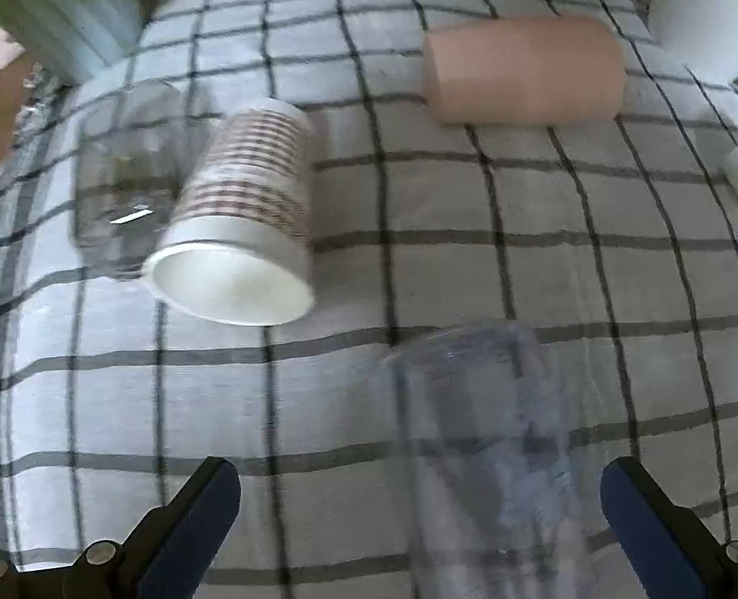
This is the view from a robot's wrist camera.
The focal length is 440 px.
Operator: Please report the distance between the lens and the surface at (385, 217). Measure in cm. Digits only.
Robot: 23.0
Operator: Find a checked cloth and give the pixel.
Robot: (397, 193)
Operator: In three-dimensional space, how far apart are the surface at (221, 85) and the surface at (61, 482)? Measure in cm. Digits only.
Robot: 27.0
